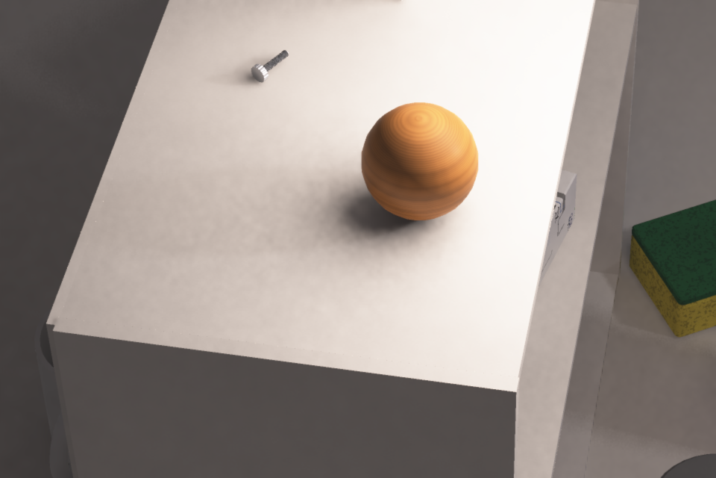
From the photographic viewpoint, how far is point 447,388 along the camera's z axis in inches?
33.68

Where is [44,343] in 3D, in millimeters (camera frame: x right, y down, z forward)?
(-171, 57, 1352)

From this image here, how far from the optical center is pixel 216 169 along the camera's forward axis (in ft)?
3.052

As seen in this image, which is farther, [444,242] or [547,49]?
[547,49]

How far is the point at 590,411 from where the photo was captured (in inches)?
54.46

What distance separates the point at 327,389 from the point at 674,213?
0.617 m

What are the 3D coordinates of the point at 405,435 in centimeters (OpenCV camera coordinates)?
(1.7, 6.9, 87.8)

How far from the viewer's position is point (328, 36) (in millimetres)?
981

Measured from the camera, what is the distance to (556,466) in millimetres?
1357

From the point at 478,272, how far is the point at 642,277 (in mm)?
574

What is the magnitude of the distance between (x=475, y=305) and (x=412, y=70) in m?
0.126

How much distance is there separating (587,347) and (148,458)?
1.775 ft

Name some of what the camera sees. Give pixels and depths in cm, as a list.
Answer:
- ball [419, 161]: 87.8 cm

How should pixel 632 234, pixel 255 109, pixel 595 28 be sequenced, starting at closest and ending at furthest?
pixel 255 109
pixel 595 28
pixel 632 234

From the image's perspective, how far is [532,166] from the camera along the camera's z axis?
0.926 meters

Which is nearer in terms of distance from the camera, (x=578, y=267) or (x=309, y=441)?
(x=309, y=441)

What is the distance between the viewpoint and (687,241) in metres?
1.434

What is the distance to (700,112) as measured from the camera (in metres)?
1.559
